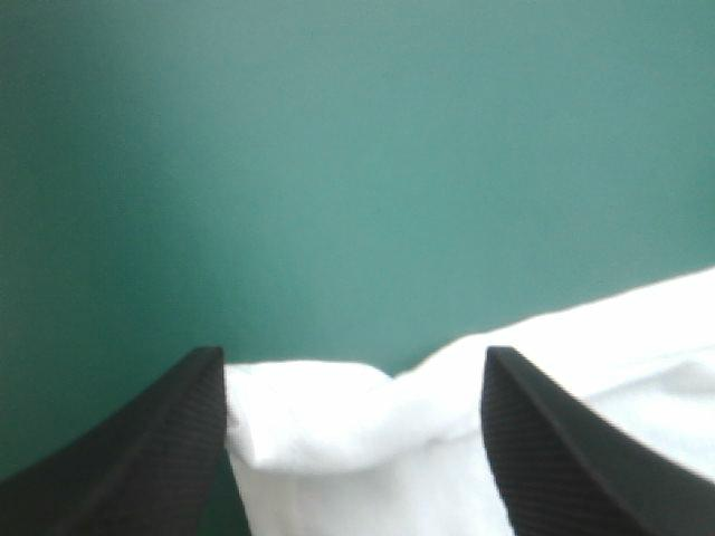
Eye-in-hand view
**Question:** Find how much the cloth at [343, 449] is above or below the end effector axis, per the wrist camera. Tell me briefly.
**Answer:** 5.4cm down in the tool frame.

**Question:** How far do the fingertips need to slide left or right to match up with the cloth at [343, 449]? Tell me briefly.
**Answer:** For the cloth at [343, 449]: 0.4cm to the left.

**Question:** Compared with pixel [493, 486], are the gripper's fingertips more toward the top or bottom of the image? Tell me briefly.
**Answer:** The gripper's fingertips are closer to the top edge than pixel [493, 486].

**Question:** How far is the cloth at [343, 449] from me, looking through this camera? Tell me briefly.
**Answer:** 17.7cm or so.

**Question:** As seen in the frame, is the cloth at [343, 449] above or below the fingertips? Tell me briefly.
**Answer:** In the frame, the cloth at [343, 449] is below the fingertips.

